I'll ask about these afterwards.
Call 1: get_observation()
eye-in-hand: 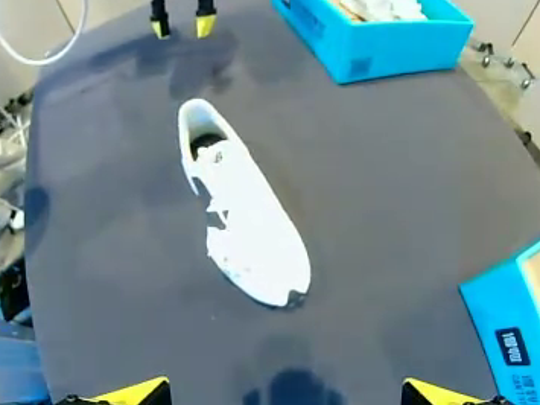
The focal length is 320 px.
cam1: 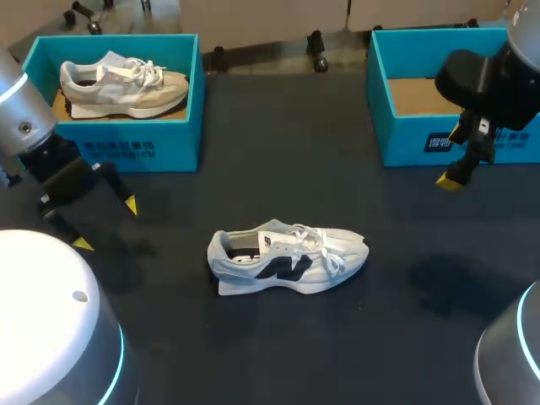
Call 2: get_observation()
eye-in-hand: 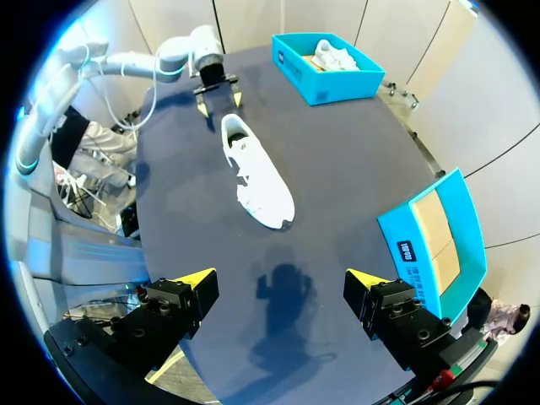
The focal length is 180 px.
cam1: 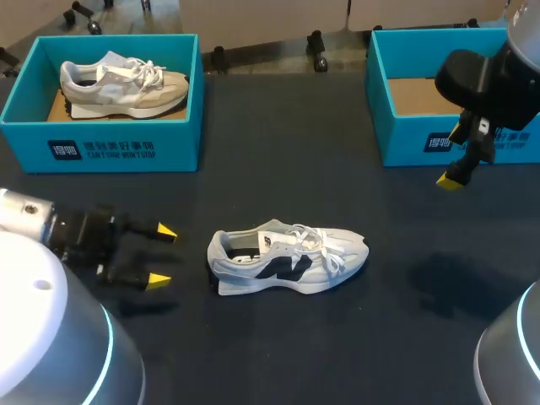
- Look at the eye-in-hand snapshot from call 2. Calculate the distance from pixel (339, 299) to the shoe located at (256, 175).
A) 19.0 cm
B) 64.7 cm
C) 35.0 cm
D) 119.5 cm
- C)
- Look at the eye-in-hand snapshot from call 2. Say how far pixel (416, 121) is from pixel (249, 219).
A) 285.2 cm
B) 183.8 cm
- B)
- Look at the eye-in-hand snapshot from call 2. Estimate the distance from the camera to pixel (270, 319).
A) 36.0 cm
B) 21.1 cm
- A)
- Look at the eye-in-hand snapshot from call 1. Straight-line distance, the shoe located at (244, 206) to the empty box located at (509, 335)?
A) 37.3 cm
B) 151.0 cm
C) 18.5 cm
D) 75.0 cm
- A)
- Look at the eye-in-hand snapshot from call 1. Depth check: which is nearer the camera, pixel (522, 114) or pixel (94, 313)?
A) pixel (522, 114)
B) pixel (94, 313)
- B)
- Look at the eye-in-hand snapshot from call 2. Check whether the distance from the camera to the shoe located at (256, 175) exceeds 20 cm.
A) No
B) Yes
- B)
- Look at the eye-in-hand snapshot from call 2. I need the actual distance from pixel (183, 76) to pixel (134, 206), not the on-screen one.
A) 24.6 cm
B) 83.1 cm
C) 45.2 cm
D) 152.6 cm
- B)
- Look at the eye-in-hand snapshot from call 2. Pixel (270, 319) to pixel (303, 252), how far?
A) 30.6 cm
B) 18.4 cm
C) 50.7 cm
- B)
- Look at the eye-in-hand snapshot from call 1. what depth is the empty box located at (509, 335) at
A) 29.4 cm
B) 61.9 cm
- A)
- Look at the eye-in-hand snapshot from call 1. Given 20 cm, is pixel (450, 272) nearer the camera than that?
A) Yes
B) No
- B)
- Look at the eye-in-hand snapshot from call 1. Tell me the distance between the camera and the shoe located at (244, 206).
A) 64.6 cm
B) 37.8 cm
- B)
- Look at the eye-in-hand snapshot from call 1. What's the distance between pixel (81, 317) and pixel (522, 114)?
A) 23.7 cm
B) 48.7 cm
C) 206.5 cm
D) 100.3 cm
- C)
